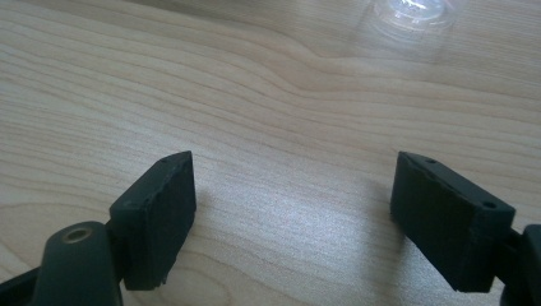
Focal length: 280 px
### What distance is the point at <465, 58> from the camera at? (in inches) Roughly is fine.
Roughly 6 in.

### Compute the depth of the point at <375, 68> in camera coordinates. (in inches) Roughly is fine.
The point at <375, 68> sits about 6 in away.

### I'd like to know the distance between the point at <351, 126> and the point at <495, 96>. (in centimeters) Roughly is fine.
Just about 7 cm.

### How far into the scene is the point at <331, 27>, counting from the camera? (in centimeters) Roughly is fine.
Depth: 16 cm.

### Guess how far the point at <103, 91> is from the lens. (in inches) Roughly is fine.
Somewhere near 5 in.

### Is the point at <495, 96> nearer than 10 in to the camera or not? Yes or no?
yes

